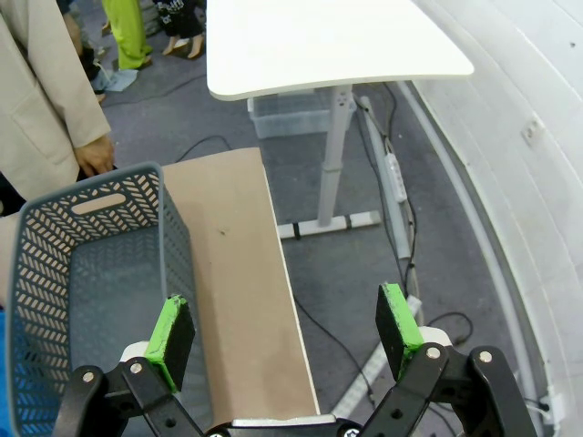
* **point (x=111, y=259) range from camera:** 43 centimetres
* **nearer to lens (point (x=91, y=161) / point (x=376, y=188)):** Point (x=91, y=161)
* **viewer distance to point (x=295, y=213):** 148 centimetres
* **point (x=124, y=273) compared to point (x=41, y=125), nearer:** Point (x=124, y=273)
